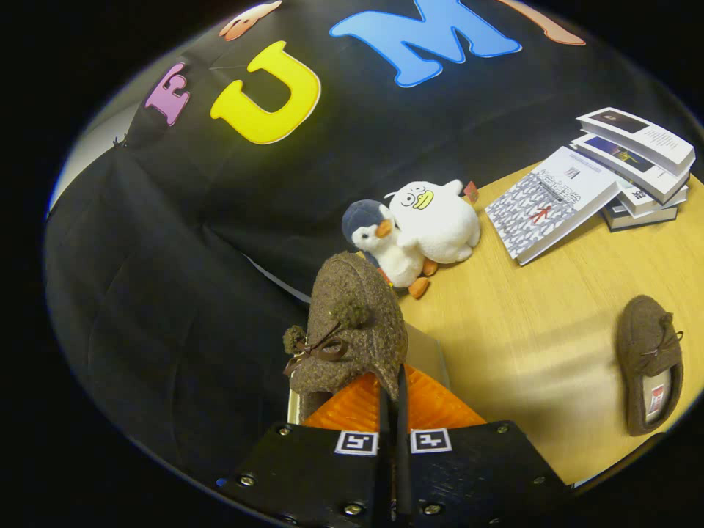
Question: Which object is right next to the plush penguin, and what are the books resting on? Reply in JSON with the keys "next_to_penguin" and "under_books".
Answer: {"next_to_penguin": "white plush bird", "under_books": "wooden table"}

Question: Taking depth into account, what's the distance between the brown slipper @ <351, 330> and the surface at <387, 424>?
Answer: Straight line: 7.1 cm.

Question: I want to know how far the surface at <422, 282> is from the camera.
Answer: It's about 46.1 cm away.

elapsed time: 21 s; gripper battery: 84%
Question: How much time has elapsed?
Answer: The elapsed time is 21 seconds.

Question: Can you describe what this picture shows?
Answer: A gripper holds a brown shoe with pom-poms near a wooden table with two plush birds, some books and a matching shoe, with colourful letters on black cloth behind.

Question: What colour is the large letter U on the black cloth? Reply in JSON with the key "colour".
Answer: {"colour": "yellow"}

